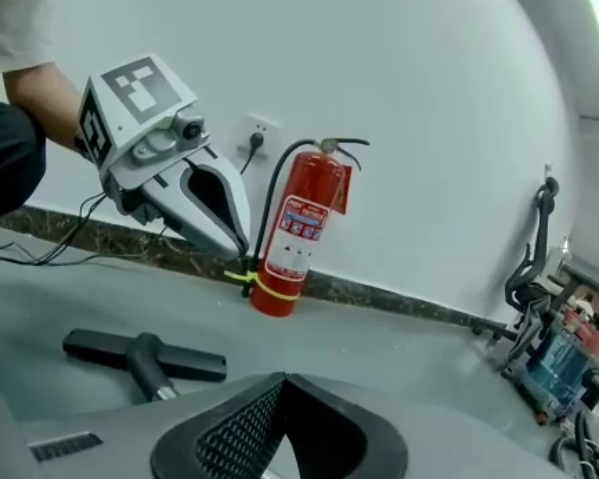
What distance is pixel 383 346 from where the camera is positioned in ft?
1.925

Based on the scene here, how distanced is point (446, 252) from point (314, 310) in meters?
0.679

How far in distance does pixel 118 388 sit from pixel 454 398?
81.3 centimetres

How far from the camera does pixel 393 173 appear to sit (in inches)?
25.96

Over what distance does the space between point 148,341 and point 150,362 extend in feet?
0.159

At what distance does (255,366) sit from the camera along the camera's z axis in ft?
1.137

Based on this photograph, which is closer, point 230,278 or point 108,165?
point 108,165

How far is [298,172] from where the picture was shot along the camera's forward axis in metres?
0.478

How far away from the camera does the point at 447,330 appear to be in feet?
3.154

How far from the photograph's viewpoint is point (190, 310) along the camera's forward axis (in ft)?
1.379

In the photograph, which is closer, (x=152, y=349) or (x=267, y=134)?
(x=152, y=349)

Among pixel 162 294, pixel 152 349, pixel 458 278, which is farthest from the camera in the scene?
pixel 458 278

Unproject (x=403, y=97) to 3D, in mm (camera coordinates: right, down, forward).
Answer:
(334, -466, 595)

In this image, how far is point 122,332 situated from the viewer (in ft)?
0.919

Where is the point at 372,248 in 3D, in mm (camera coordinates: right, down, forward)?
(258, 28, 721)

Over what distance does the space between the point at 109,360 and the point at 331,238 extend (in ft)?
2.034

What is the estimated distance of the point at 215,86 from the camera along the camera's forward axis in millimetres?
450

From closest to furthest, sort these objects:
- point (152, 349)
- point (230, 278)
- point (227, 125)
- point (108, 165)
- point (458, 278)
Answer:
point (108, 165), point (152, 349), point (227, 125), point (230, 278), point (458, 278)

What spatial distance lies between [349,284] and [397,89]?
2.219 ft

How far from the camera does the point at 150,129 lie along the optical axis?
5.63 inches

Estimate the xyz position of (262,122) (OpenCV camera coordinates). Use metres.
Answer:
(-0.091, -0.300, 0.505)

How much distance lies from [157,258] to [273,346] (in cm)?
39.9
